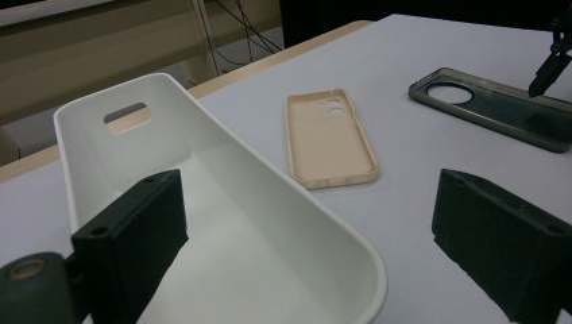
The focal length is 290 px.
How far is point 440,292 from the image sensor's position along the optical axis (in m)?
0.186

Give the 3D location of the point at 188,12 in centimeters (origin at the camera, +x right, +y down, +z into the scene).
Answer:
(-50.9, -78.0, 151.7)

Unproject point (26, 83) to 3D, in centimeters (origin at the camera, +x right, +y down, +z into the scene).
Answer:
(-114.8, -35.1, 128.5)

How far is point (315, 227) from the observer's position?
0.142m

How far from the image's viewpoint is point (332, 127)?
34.3 cm

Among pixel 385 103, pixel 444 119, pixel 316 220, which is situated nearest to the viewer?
pixel 316 220

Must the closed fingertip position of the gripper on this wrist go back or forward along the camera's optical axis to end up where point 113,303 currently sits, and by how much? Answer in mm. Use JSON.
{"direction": "back", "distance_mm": 53}

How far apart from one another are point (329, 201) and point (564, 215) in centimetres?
17.6

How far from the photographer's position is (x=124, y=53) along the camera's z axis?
56.74 inches

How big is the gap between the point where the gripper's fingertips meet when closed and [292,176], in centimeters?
17.0

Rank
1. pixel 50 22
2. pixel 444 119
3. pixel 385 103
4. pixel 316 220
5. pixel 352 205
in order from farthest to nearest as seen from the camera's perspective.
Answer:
pixel 50 22 > pixel 385 103 > pixel 444 119 > pixel 352 205 > pixel 316 220

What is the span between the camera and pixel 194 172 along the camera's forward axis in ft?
1.002

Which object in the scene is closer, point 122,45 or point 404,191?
point 404,191

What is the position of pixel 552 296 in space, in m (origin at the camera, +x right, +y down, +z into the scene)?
(0.057, 0.029, 0.063)

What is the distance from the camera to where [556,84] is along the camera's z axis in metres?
0.349

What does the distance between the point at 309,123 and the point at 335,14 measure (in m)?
1.257

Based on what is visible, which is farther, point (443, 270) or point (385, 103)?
point (385, 103)

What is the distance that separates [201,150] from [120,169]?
0.304 feet

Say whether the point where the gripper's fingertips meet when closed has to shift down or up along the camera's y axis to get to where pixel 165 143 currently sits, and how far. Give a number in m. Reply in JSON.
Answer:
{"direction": "up", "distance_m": 0.027}

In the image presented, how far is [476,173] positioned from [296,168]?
16.6 centimetres

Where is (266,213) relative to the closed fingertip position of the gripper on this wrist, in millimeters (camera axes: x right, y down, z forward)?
(-23, 27, 83)

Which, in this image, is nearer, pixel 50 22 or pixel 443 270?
pixel 443 270

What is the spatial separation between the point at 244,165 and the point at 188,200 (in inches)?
4.55

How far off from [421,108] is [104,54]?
1539 millimetres

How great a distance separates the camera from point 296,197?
5.70 inches

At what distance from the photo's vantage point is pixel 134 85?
27.1cm

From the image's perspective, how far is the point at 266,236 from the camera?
22.0 cm
